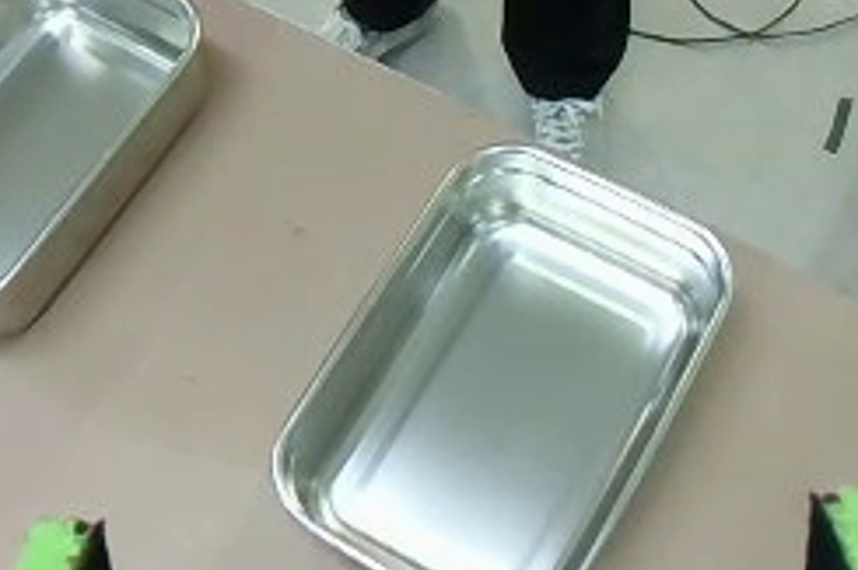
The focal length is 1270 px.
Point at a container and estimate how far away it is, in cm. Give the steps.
Location: (481, 424)
Endpoints: (365, 301), (648, 463)
Apparent size = √((648 - 365)² + (463 - 301)²) = 326 px
Actual size ≈ 13.6 cm
Depth = focal length × actual size / apparent size = 1270 × 13.6 / 326 = 53.0 cm
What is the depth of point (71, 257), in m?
0.565
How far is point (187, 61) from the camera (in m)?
0.572
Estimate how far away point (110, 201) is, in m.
0.575
